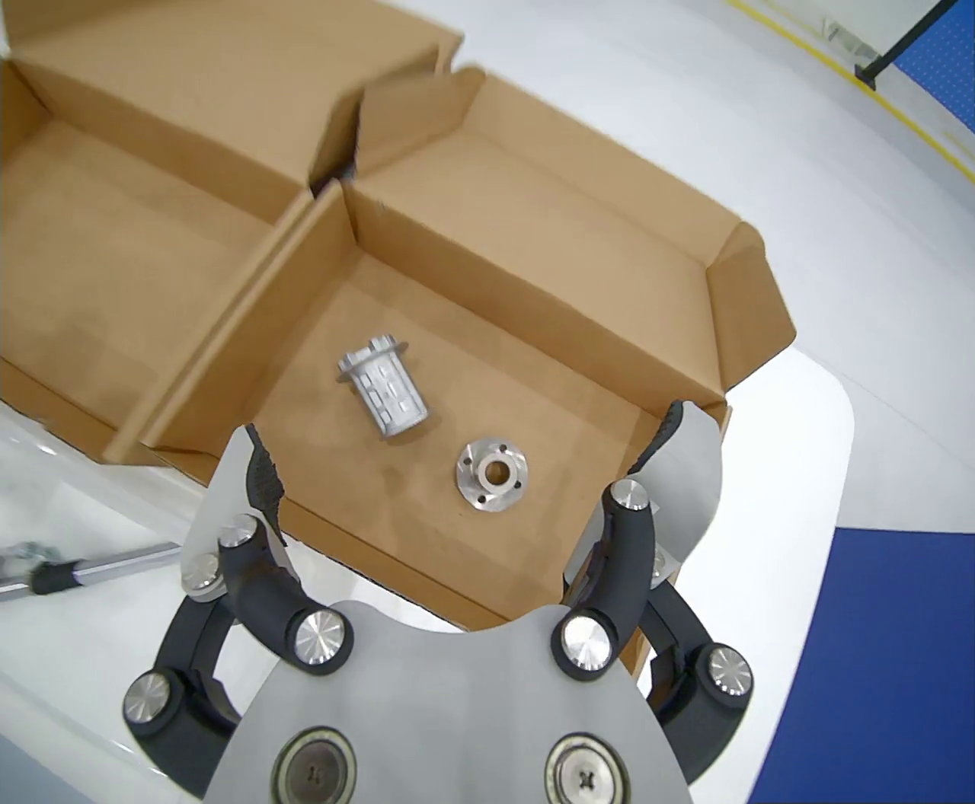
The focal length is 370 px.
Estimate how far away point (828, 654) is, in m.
0.497
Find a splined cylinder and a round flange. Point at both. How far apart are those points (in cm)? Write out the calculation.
Splined cylinder: pixel (385, 395), depth ~ 24.5 cm
Round flange: pixel (493, 474), depth ~ 27.8 cm
Offset in the image plane ~ 9.5 cm
Depth offset = 27.8 - 24.5 = 3.3 cm
Straight-line distance = sqrt(offset in the image plane**2 + depth offset**2) = sqrt(9.5**2 + 3.3**2) = 10.1 cm
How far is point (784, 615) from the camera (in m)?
0.314
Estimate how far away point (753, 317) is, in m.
0.301
